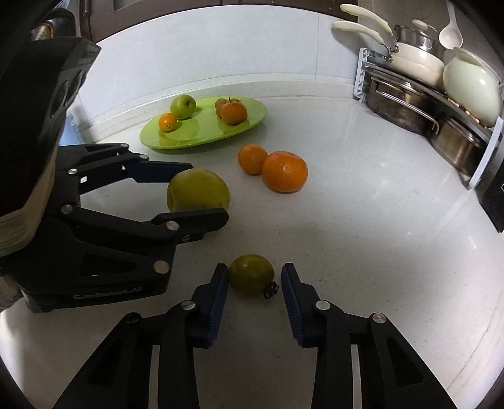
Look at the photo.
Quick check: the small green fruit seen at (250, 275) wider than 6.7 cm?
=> Nope
